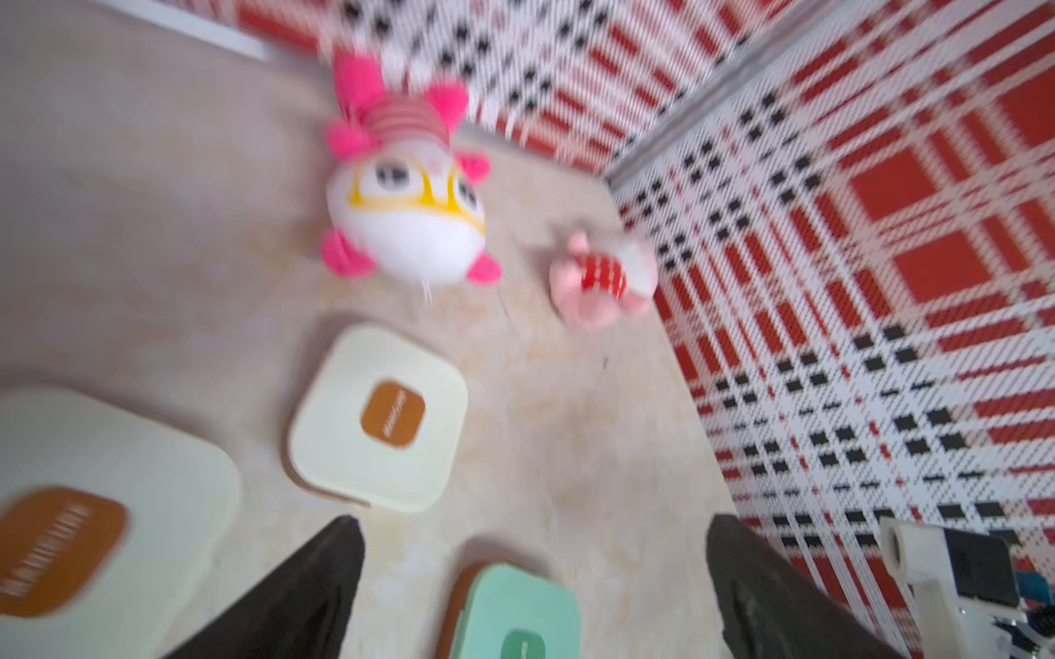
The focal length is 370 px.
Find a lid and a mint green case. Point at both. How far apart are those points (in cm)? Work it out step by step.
Lid: at (375, 433), depth: about 24.2 cm
Mint green case: at (518, 621), depth: about 26.6 cm
Gap in the image plane: about 16.2 cm
Depth gap = 26.6 - 24.2 = 2.4 cm
Distance = sqrt(gap in the image plane^2 + depth gap^2) = sqrt(16.2^2 + 2.4^2) = 16.4 cm
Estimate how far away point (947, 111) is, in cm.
44.7
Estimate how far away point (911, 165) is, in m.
0.472
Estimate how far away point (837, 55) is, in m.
0.514
